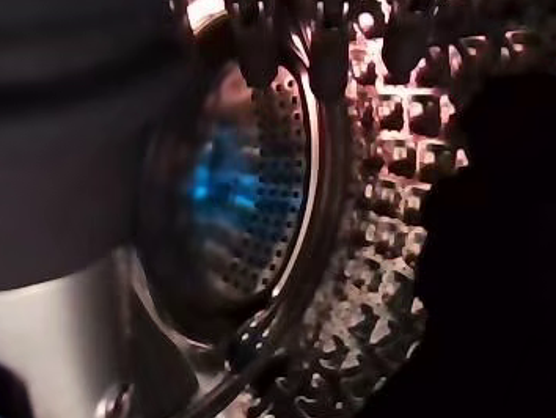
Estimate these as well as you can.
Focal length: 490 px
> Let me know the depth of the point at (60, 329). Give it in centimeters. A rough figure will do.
About 7 cm.
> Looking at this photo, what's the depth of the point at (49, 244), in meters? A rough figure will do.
I'd say 0.07 m.
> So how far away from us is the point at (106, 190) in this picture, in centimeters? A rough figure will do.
Depth: 7 cm.
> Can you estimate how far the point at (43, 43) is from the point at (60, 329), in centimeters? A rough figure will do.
Looks like 4 cm.
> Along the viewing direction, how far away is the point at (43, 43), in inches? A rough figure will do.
Its depth is about 2 in.
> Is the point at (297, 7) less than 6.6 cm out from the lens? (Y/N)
N
